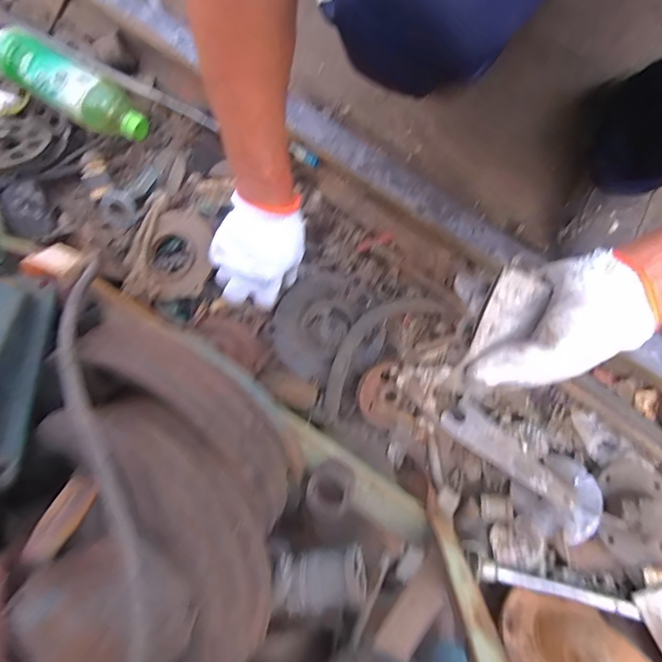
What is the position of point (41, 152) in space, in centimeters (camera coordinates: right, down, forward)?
(-38.9, -24.0, 57.9)

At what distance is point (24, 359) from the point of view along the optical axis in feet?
1.033

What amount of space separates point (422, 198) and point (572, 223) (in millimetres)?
198

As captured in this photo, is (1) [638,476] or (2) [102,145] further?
(2) [102,145]

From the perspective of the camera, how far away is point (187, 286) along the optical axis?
55.0 centimetres

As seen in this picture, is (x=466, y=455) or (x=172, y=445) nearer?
(x=172, y=445)

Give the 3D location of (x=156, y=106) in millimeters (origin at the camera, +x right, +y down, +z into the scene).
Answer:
(-250, -321, 617)

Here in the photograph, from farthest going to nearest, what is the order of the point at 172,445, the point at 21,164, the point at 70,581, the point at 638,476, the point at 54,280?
the point at 21,164
the point at 638,476
the point at 54,280
the point at 172,445
the point at 70,581

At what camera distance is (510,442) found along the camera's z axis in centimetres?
52.0

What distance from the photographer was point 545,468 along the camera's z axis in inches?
19.87

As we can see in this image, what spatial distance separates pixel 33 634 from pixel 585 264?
41.5cm

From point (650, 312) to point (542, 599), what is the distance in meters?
0.347

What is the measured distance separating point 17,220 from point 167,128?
232mm

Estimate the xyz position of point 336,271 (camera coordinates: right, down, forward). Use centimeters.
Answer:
(0.7, -8.0, 57.8)

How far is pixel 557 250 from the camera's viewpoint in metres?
0.550

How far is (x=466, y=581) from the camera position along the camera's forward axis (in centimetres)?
29.8

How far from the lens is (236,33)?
32.0 centimetres

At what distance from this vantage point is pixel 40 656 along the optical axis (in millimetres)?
201

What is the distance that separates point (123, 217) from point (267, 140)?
31.0cm

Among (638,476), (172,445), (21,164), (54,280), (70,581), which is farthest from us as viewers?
(21,164)

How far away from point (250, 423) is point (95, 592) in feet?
0.444

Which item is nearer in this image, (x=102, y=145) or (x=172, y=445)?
(x=172, y=445)

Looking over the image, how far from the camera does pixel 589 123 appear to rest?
1.836 feet
